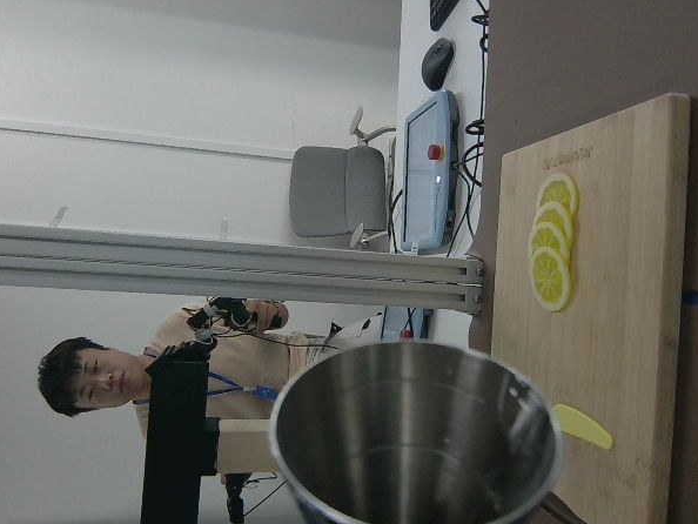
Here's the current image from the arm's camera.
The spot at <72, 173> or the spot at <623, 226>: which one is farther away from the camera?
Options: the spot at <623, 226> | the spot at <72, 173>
the spot at <72, 173>
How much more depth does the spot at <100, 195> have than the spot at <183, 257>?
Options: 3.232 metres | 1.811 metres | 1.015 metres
1.811 metres
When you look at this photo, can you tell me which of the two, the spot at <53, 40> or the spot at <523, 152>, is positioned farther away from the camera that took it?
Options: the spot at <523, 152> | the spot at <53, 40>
the spot at <53, 40>
